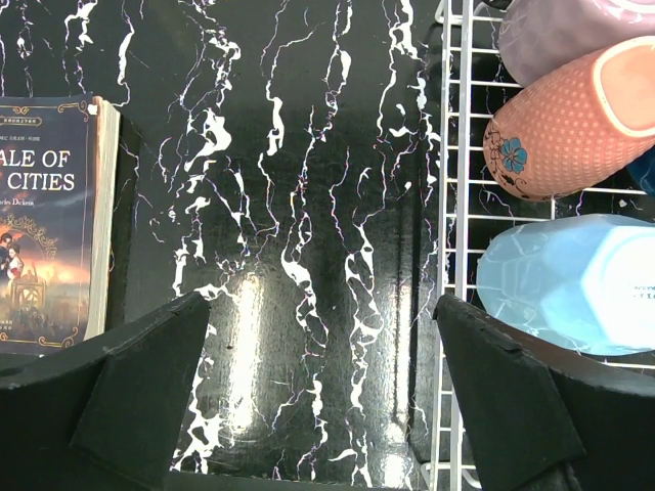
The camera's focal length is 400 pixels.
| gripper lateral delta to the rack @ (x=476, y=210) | 12.8 centimetres to the right |
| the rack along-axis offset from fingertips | 16.8 centimetres |
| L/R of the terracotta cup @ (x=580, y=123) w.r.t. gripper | right |
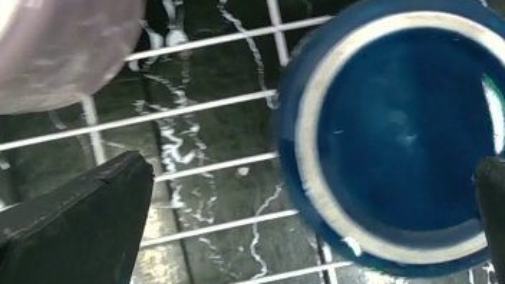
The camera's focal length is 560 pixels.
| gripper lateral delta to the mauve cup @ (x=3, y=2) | 8.2 centimetres to the left |
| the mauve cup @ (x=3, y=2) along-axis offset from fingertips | 3.0 centimetres |
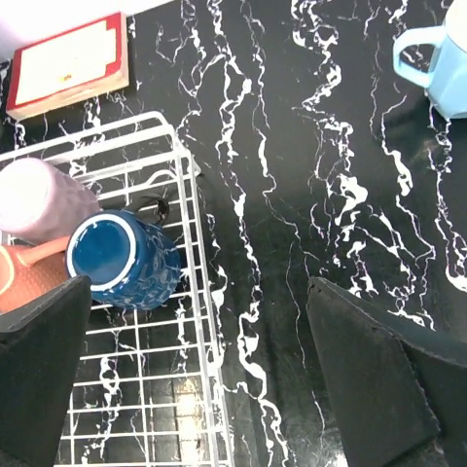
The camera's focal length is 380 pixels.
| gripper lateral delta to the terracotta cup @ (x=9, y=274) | 17.0 centimetres to the left |
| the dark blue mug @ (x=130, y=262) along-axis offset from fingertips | 11.4 centimetres |
